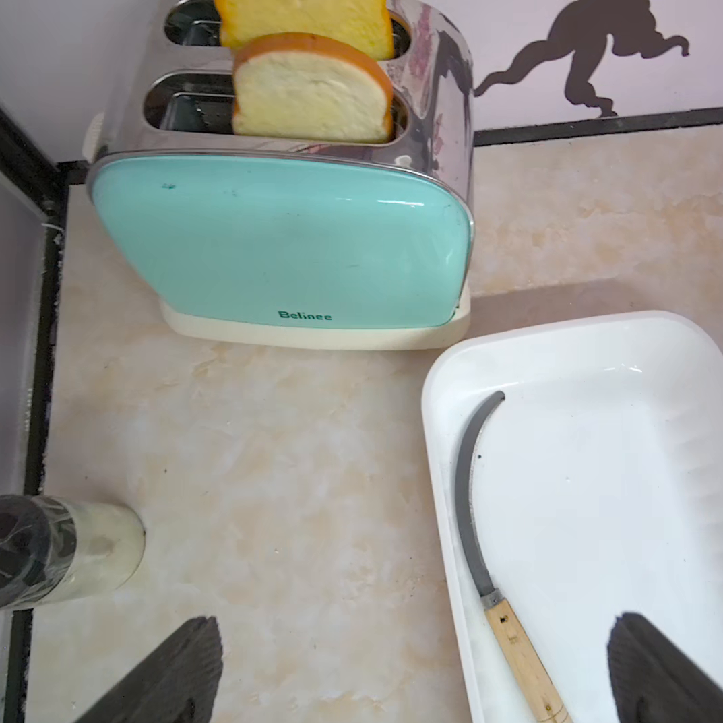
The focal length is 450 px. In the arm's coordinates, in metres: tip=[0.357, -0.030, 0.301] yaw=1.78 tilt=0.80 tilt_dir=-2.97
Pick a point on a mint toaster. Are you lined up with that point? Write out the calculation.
Mint toaster: pixel (290, 242)
Going straight down, the gripper lands at: (399, 577)
Error right in the image ~ -0.068 m
Error up in the image ~ 0.188 m
Image right, in the arm's axes = (cos(yaw), sin(yaw)) = (cos(1.78), sin(1.78)) = (-0.208, 0.978)
Image up, in the arm's axes = (-sin(yaw), cos(yaw)) = (-0.978, -0.208)
Move = error right * image right + error up * image up = -0.068 * (-0.208, 0.978) + 0.188 * (-0.978, -0.208) = (-0.170, -0.106) m
New position = tip + move = (0.357, -0.030) + (-0.170, -0.106) = (0.187, -0.136) m
Distance to move = sqrt((-0.170)**2 + (-0.106)**2) = 0.200 m
Lined up (within 0.02 m)? 0.200 >= 0.02, so no
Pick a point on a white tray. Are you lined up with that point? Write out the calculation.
White tray: pixel (627, 507)
Going straight down, the gripper lands at: (399, 577)
Error right in the image ~ 0.196 m
Error up in the image ~ 0.051 m
Image right, in the arm's axes = (cos(yaw), sin(yaw)) = (cos(1.78), sin(1.78)) = (-0.208, 0.978)
Image up, in the arm's axes = (-sin(yaw), cos(yaw)) = (-0.978, -0.208)
Move = error right * image right + error up * image up = 0.196 * (-0.208, 0.978) + 0.051 * (-0.978, -0.208) = (-0.091, 0.181) m
New position = tip + move = (0.357, -0.030) + (-0.091, 0.181) = (0.266, 0.151) m
Distance to move = sqrt((-0.091)**2 + 0.181**2) = 0.203 m
Lined up (within 0.02 m)? 0.203 >= 0.02, so no
